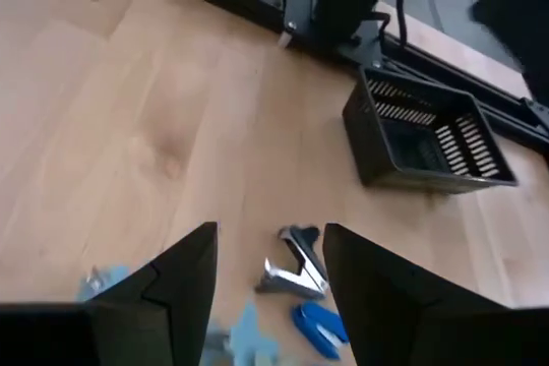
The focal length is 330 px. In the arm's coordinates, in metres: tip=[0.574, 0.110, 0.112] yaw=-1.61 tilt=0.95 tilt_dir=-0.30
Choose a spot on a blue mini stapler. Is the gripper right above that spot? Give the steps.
Blue mini stapler: pixel (318, 323)
Going straight down, the gripper lands at: (196, 305)
Offset right in the image ~ 0.078 m
Offset up in the image ~ -0.008 m
Image right, in the arm's axes = (cos(yaw), sin(yaw)) = (cos(-1.61), sin(-1.61)) = (-0.039, -0.999)
Image up, in the arm's axes = (-sin(yaw), cos(yaw)) = (0.999, -0.039)
Move = offset right * image right + offset up * image up = 0.078 * (-0.039, -0.999) + (-0.008) * (0.999, -0.039) = (-0.011, -0.078) m
Target = tip + move = (0.574, 0.110) + (-0.011, -0.078) = (0.563, 0.032) m
Length of the move = sqrt((-0.011)**2 + (-0.078)**2) = 0.079 m
Lined up (within 0.02 m)? 0.079 >= 0.02, so no
